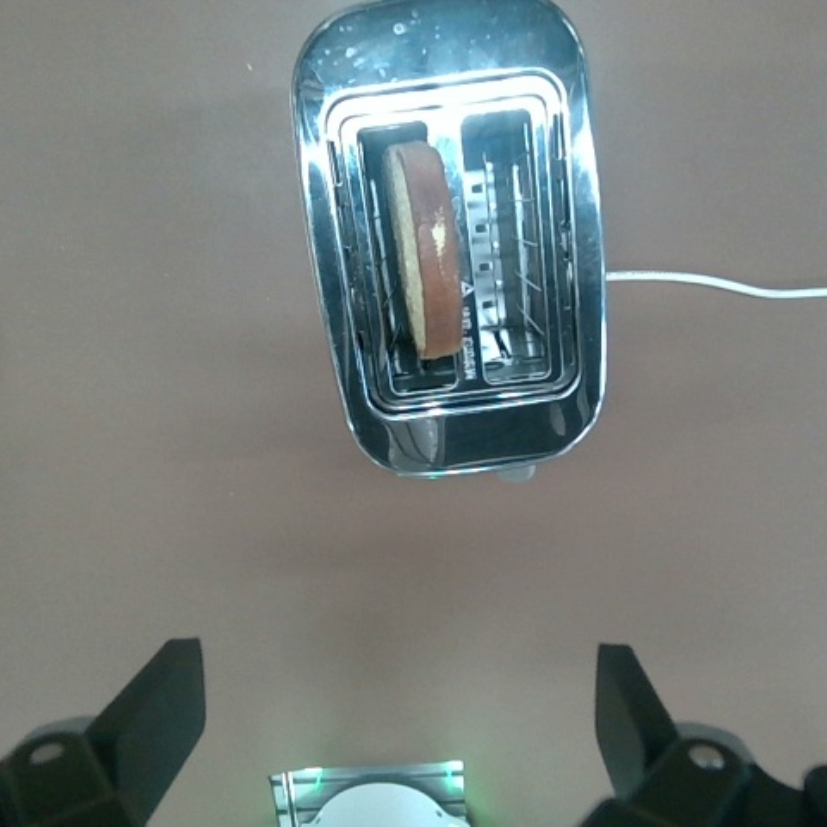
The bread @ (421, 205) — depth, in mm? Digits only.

294

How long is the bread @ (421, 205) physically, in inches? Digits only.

3.9

